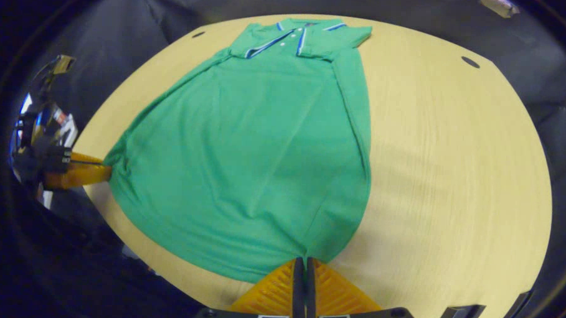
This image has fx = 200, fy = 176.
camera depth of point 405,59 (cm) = 27.2
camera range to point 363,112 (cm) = 21.0
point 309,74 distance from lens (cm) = 26.4
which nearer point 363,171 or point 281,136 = point 363,171
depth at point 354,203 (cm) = 15.9
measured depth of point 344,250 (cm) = 13.9
